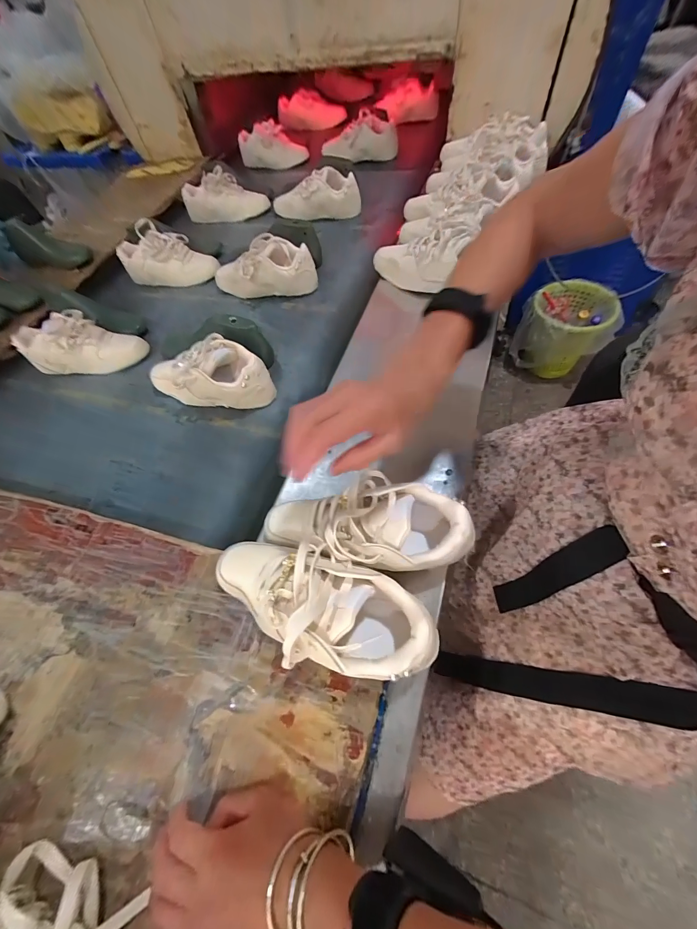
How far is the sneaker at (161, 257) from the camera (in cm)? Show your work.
Edges: (135, 223), (212, 278)
Real size parallel to the image plane ≈ 24.3 cm
Size in pixels = √((212 - 135)² + (278 - 223)²) = 95 px
Focal length ≈ 330 px
Distance = focal length × real size / size in pixels = 330 × 24.3 / 95 = 84.4 cm
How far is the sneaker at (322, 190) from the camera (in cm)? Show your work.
Edges: (272, 204), (361, 200)
Real size parallel to the image plane ≈ 25.0 cm
Size in pixels = √((361 - 272)² + (204 - 200)²) = 89 px
Distance = focal length × real size / size in pixels = 330 × 25.0 / 89 = 92.7 cm
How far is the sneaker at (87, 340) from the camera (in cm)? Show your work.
Edges: (10, 342), (147, 342)
Real size parallel to the image plane ≈ 28.8 cm
Size in pixels = 147 - 10 = 137 px
Distance = focal length × real size / size in pixels = 330 × 28.8 / 137 = 69.4 cm
